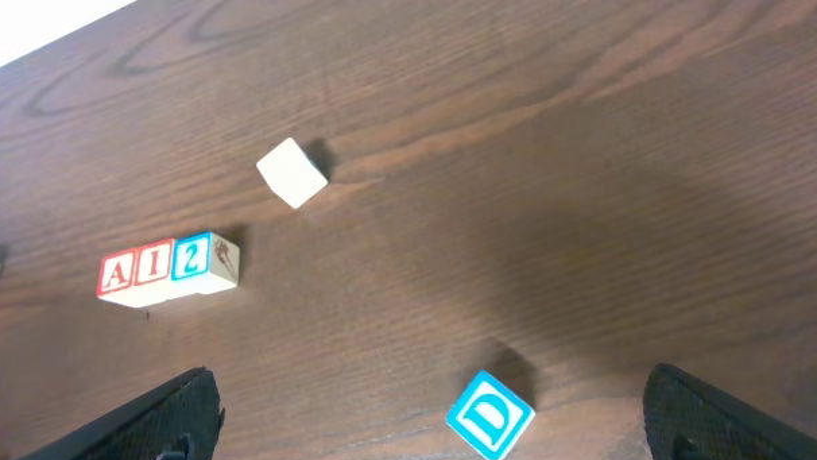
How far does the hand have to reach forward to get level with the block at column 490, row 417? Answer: 7.6 centimetres.
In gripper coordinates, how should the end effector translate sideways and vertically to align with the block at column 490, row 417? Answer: Right 2.9 centimetres, down 8.4 centimetres.
